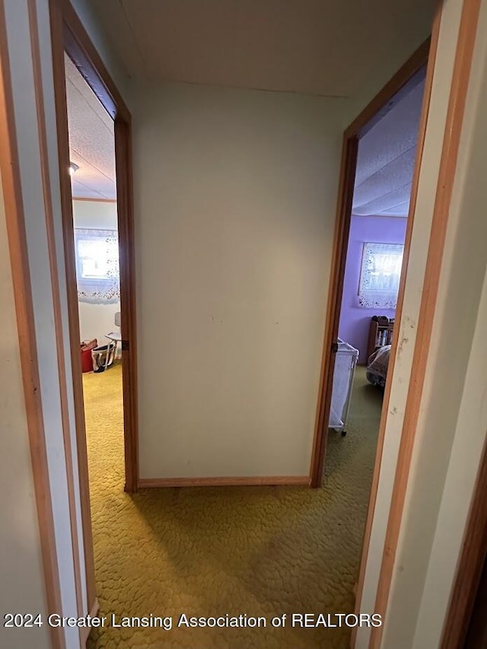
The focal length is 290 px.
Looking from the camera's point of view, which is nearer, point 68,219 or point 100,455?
point 68,219

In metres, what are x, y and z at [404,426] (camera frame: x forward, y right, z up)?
(0.85, 0.48, -0.30)

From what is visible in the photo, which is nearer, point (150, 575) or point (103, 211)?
point (150, 575)

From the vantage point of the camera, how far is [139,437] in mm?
1841

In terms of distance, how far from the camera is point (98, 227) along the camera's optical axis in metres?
4.01

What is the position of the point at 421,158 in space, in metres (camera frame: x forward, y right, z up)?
(0.83, 0.51, 0.48)

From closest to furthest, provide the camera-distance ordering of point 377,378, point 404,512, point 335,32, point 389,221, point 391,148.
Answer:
point 404,512
point 335,32
point 391,148
point 377,378
point 389,221

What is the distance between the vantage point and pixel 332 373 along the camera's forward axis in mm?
1838

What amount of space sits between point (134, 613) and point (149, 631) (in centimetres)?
10

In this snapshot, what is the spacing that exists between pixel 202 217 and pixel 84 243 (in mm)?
3122

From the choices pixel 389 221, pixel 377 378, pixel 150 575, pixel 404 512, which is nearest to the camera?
pixel 404 512

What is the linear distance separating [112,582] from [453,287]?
182 centimetres

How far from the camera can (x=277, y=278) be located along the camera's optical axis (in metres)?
1.74

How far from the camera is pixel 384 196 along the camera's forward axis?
3320 mm

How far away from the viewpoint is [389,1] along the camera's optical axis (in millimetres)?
992

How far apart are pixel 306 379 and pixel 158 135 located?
1649 mm

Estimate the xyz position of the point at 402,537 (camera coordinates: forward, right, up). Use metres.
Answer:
(0.86, 0.48, -0.64)

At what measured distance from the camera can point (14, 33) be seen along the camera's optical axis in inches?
26.0

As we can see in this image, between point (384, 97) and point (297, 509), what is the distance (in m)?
2.20

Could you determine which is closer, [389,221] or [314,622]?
[314,622]

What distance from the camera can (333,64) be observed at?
4.31 ft

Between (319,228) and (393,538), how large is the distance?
1.47 m

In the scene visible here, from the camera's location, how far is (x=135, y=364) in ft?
5.67
